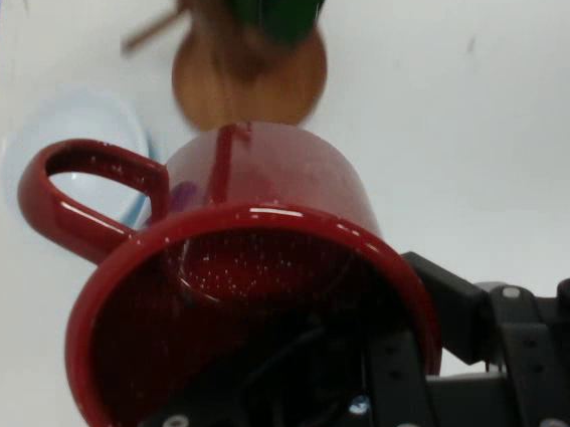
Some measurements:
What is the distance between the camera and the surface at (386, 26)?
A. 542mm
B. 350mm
A

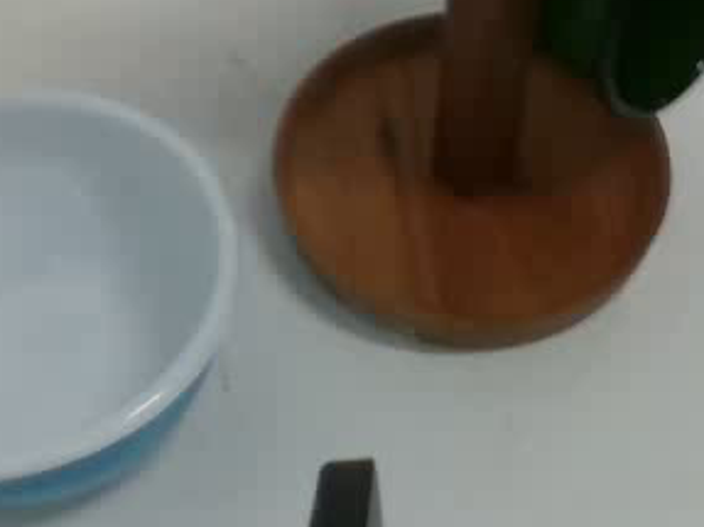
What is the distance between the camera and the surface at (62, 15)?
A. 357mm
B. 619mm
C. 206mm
B

